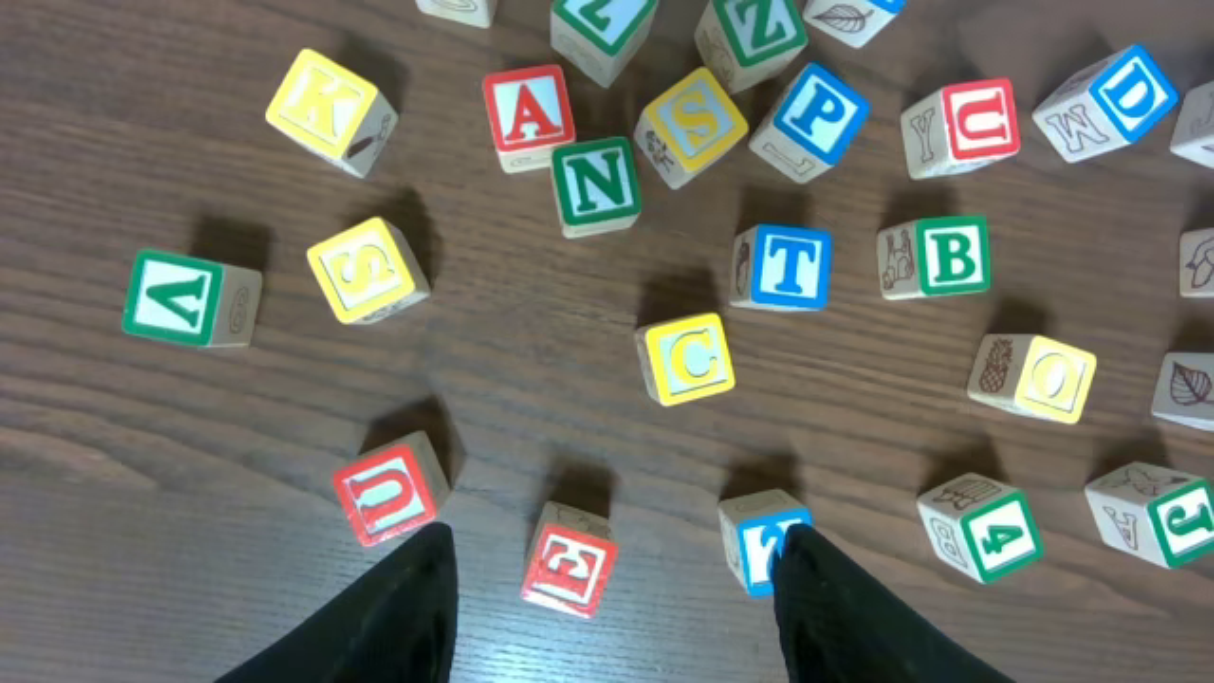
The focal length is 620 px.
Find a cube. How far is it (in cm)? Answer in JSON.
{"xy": [331, 112], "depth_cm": 21.8}
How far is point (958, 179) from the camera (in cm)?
27.1
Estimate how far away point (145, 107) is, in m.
0.24
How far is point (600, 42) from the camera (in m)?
0.23
